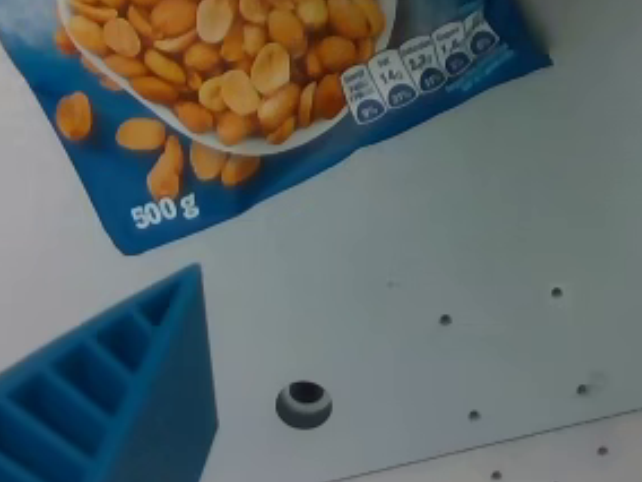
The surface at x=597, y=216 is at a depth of 42.3cm.
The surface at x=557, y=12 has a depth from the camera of 39.4cm.
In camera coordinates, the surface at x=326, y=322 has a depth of 44.7cm.
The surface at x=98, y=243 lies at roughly 43.8cm from the camera.
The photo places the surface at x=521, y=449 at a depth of 46.4cm.
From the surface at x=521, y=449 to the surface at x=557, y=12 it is 15.4cm.
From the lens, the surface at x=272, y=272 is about 43.9cm away.
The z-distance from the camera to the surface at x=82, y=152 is 41.4cm.
